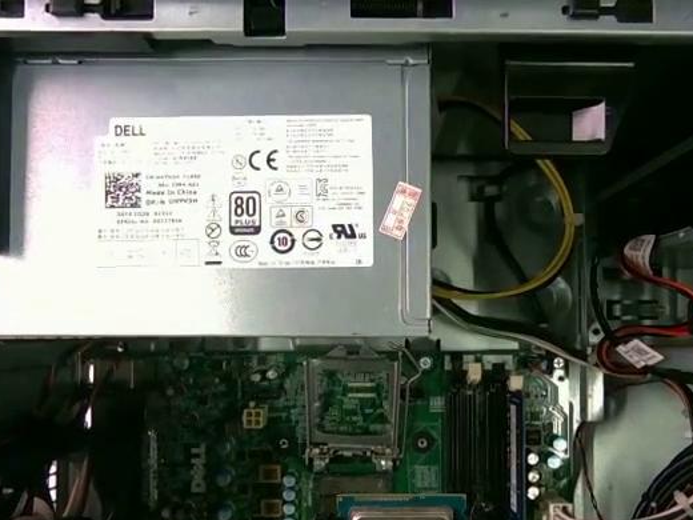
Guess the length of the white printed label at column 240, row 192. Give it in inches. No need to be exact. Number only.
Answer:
3
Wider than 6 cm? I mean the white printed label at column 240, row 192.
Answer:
No.
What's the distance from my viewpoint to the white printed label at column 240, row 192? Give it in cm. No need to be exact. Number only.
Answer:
15
